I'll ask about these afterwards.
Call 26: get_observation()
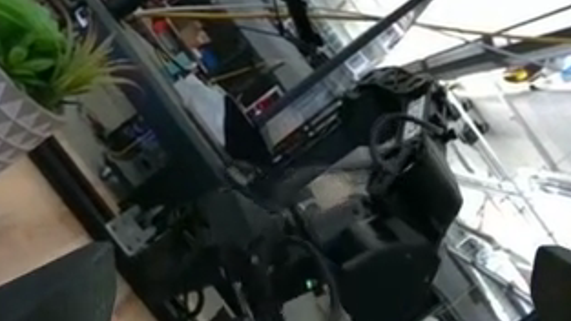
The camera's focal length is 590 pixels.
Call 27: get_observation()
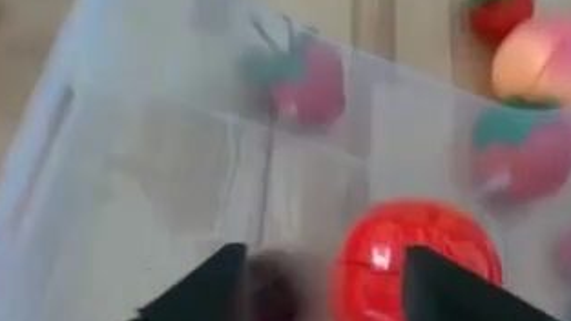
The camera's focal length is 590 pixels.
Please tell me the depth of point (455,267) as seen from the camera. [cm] about 9.5 cm
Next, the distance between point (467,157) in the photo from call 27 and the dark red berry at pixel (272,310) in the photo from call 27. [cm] about 12.4 cm
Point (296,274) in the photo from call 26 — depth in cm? about 44.5 cm
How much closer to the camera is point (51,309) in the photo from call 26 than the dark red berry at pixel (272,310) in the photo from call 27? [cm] 13.1 cm
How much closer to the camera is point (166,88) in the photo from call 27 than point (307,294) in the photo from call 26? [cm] 20.0 cm
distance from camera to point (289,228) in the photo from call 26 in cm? about 45.4 cm
